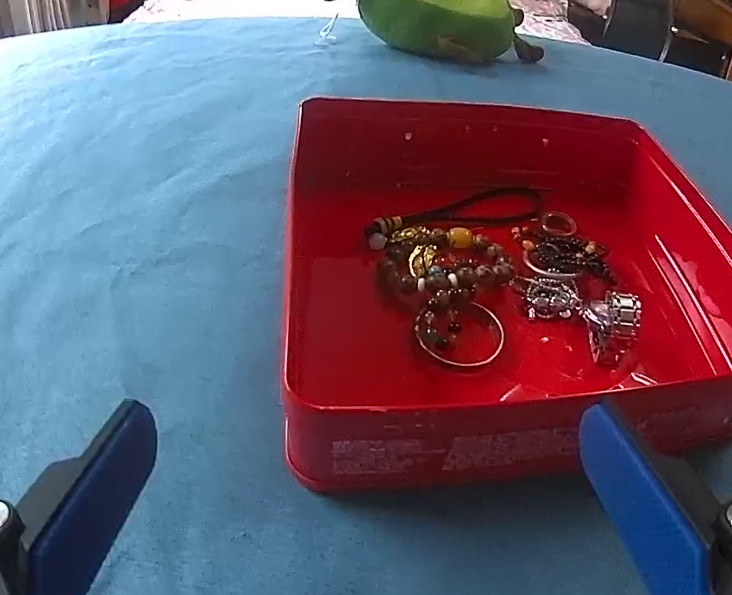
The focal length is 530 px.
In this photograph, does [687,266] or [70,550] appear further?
[687,266]

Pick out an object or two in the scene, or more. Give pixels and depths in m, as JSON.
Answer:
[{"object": "blue cloth", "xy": [21, 232], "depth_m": 0.309}, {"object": "green plush toy", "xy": [435, 12], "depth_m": 0.503}]

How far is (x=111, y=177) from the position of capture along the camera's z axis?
1.176 feet

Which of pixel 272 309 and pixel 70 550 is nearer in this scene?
pixel 70 550

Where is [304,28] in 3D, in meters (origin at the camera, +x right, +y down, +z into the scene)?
(-0.077, -0.334, 0.598)

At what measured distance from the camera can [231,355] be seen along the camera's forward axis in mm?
258

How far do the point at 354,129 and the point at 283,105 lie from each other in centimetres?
14.0

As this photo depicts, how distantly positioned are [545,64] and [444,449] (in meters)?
0.54

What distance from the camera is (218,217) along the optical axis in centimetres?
33.1

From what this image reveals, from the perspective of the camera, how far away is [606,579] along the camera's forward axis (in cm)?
18.9

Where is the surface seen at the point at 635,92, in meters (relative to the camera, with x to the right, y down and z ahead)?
(0.327, -0.243, 0.547)

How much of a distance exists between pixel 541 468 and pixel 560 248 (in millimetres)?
155

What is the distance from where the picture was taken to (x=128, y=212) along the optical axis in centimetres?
33.0

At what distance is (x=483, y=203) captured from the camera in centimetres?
36.3

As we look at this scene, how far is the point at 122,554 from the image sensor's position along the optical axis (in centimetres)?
18.3

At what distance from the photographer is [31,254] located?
0.30m

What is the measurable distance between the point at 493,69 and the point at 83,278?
471mm
